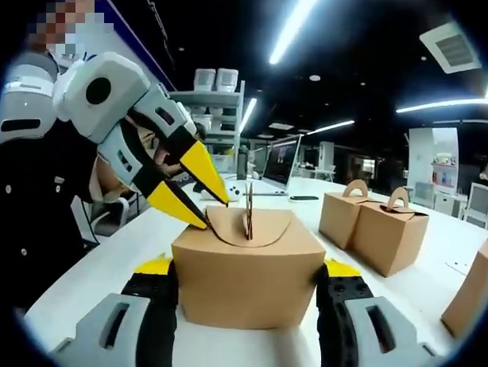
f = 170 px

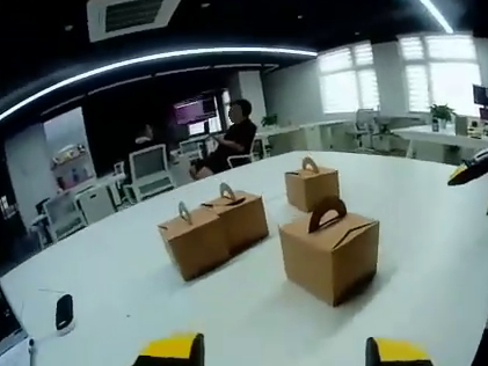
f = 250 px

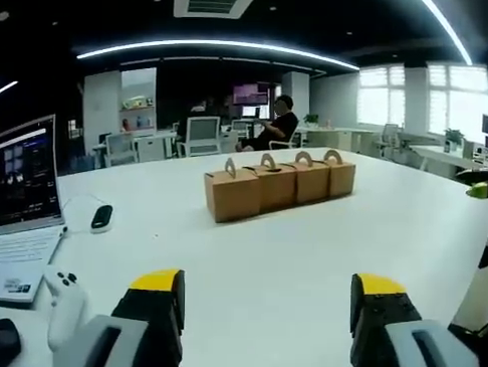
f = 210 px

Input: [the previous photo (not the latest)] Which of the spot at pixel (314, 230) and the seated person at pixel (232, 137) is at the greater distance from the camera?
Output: Of the spot at pixel (314, 230) and the seated person at pixel (232, 137), the camera is farther from the seated person at pixel (232, 137).
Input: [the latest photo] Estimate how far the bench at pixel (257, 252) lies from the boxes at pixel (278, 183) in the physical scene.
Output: The straight-line distance between the boxes at pixel (278, 183) and the bench at pixel (257, 252) is 18.3 centimeters.
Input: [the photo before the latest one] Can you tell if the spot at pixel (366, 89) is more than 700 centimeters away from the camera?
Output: nope
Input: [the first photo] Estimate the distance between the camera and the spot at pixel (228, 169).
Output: The depth of the spot at pixel (228, 169) is 236.5 centimeters.
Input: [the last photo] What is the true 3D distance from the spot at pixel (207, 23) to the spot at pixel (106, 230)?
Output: Taking depth into account, the spot at pixel (207, 23) and the spot at pixel (106, 230) are 366.6 centimeters apart.
